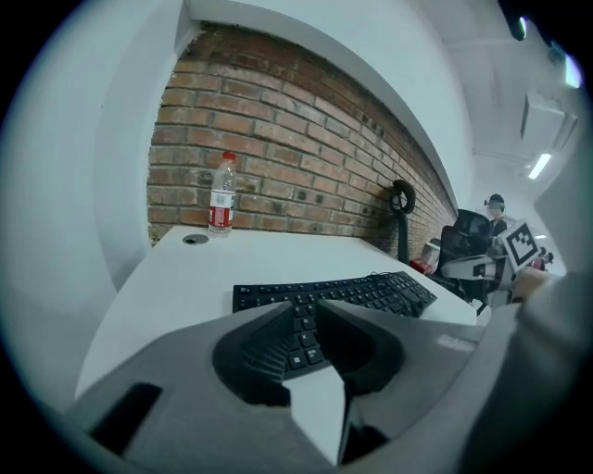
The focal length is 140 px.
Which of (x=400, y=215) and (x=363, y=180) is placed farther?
(x=363, y=180)

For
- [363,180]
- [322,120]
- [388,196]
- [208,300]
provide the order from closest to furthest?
1. [208,300]
2. [322,120]
3. [363,180]
4. [388,196]

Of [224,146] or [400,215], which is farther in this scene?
[400,215]

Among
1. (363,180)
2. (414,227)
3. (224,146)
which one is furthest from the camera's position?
(414,227)

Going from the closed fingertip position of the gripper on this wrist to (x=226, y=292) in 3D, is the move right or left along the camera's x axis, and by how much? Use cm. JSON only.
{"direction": "left", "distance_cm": 12.3}

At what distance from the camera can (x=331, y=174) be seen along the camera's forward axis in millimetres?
512

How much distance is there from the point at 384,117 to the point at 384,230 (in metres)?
0.647

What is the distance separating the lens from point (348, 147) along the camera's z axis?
50.1 centimetres

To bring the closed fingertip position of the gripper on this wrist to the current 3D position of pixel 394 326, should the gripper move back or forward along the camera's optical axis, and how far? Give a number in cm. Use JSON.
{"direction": "back", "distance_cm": 5.0}

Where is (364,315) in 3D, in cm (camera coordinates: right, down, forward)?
(4.0, 5.0, 7.6)

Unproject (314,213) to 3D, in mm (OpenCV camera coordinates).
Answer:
(56, -86, 546)

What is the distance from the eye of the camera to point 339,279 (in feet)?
1.008

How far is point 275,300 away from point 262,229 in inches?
13.23

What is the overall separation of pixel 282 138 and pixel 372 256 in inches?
20.48

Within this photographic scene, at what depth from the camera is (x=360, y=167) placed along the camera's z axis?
1.836 feet

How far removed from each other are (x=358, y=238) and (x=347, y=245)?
0.189 meters

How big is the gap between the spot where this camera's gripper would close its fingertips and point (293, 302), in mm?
81

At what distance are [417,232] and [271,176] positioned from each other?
4.627 ft

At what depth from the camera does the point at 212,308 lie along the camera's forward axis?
160mm

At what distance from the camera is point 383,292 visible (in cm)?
24.3

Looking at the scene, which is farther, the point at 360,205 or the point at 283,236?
the point at 360,205

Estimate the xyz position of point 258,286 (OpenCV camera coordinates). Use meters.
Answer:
(-0.059, 0.074, 0.190)

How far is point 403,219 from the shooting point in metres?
0.467

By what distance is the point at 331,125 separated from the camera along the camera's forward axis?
43.6 cm

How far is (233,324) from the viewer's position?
7.0cm

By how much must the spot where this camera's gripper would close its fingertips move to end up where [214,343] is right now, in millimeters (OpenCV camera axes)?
(-49, -2, -59)

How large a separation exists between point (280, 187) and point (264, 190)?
5.4 centimetres
